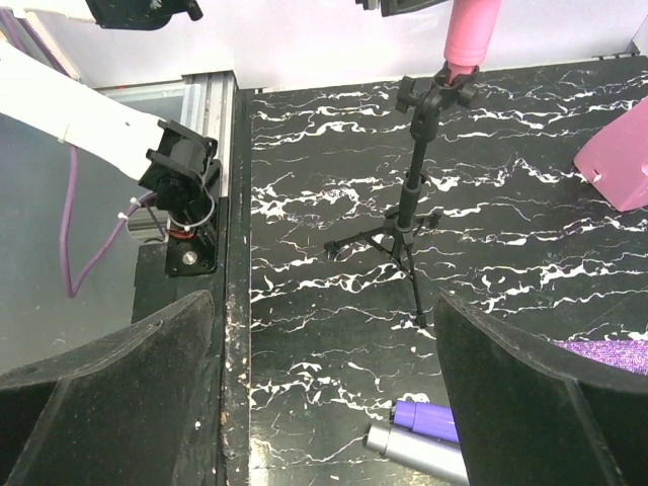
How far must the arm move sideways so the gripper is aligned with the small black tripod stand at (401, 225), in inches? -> Roughly 3.4 inches right.
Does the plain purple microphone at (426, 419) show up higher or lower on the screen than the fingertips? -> In the image, the plain purple microphone at (426, 419) appears lower than the fingertips.
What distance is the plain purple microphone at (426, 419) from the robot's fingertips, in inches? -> Around 12.7 inches to the plain purple microphone at (426, 419).
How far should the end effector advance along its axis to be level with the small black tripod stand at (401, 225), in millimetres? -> Around 224 millimetres to go.
